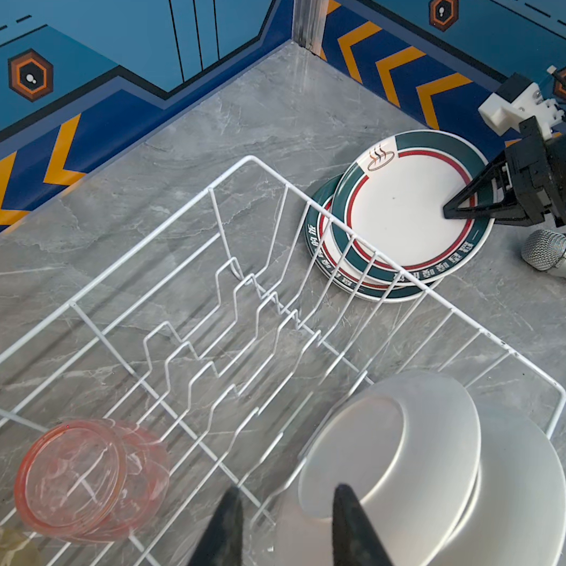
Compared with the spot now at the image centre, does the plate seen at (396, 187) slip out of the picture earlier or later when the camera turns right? later
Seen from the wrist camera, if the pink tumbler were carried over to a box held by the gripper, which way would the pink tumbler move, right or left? right
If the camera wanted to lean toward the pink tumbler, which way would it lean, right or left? left
